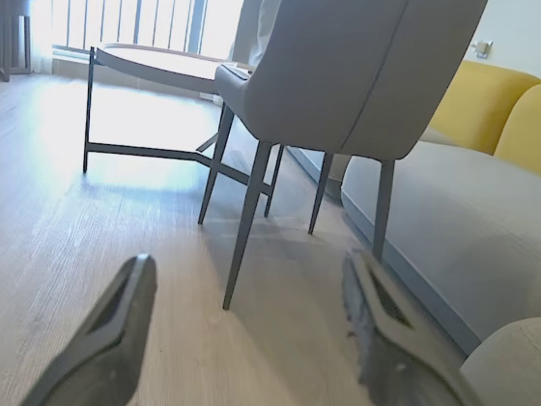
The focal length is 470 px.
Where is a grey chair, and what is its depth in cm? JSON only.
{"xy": [359, 0], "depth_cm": 87.1}
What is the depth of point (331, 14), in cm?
88.6
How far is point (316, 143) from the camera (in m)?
1.042
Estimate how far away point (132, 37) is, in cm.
393.6
